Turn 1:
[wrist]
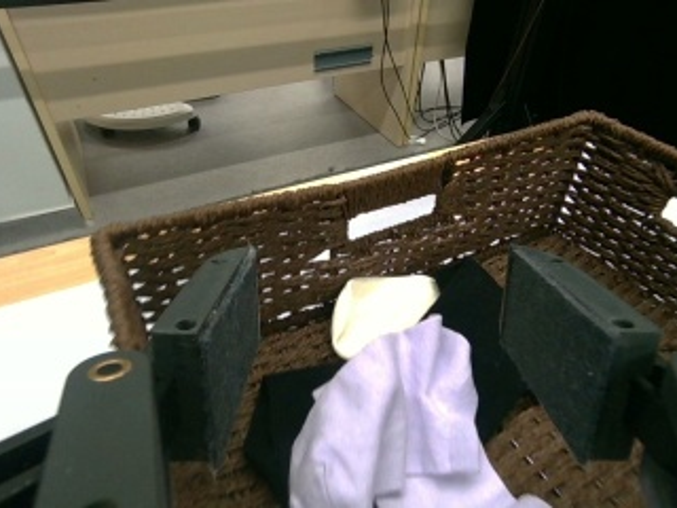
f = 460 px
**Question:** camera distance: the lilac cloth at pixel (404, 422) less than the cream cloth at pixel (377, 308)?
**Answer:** Yes.

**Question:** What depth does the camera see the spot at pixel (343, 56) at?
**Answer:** About 5 feet.

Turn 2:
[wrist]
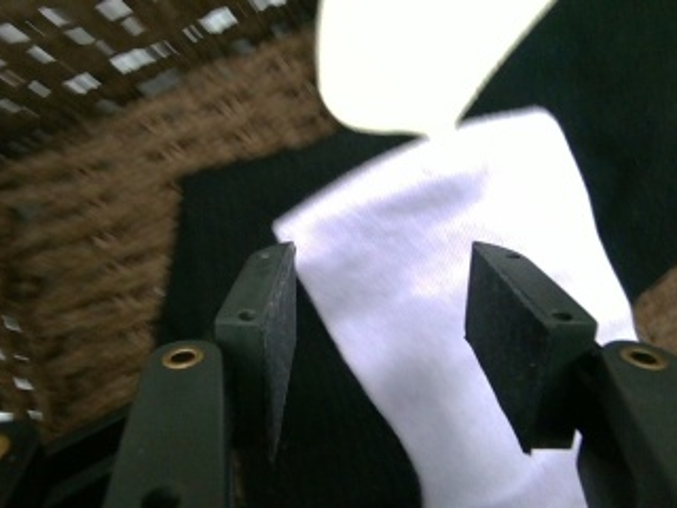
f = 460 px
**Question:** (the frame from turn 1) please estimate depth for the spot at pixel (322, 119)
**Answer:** It's about 7 feet away.

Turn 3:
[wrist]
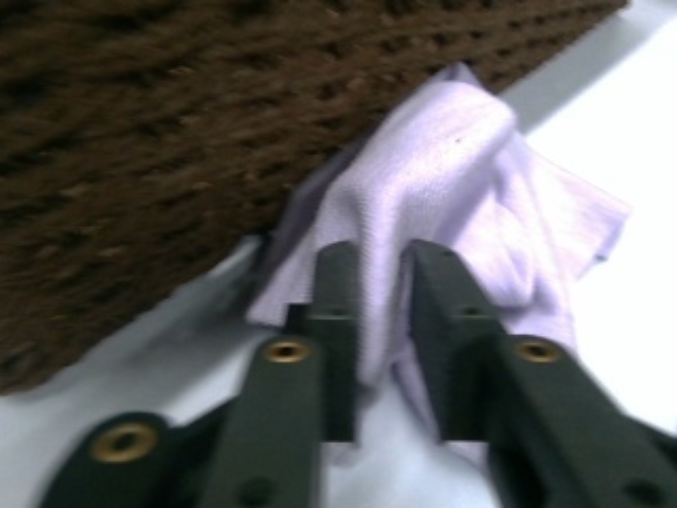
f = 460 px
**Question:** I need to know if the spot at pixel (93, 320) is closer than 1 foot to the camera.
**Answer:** Yes.

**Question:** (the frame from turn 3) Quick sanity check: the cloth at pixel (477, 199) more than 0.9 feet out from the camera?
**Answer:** No.

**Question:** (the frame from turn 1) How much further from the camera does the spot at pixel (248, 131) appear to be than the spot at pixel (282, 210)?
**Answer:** Just about 5 feet.

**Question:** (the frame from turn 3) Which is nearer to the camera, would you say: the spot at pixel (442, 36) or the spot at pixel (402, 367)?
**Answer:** That would be the spot at pixel (402, 367).

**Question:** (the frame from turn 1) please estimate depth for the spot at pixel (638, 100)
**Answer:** That's 4 feet.

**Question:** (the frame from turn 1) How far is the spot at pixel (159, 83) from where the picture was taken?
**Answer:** I'd estimate 4 feet.

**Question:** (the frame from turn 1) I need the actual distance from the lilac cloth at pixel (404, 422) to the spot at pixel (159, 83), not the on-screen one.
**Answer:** Close to 4 feet.

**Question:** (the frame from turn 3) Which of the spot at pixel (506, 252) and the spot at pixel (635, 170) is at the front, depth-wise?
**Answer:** The spot at pixel (506, 252) is in front.

